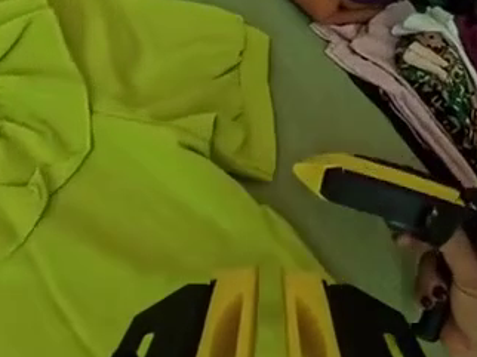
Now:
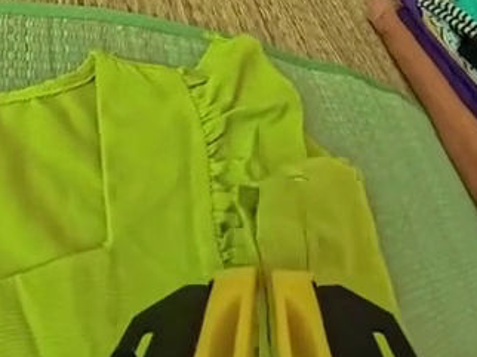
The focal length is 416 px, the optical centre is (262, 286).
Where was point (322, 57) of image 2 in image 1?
out of view
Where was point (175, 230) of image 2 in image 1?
out of view
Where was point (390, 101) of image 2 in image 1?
out of view
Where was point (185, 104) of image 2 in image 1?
out of view
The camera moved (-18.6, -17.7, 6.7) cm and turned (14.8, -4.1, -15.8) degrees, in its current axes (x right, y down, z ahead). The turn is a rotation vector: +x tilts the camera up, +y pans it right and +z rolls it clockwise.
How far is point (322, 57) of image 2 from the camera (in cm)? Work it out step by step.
In image 1: out of view, so can't triangulate
Depth ≈ 54.4 cm
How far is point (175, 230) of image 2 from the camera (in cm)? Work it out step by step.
In image 1: out of view, so can't triangulate
Depth ≈ 30.0 cm
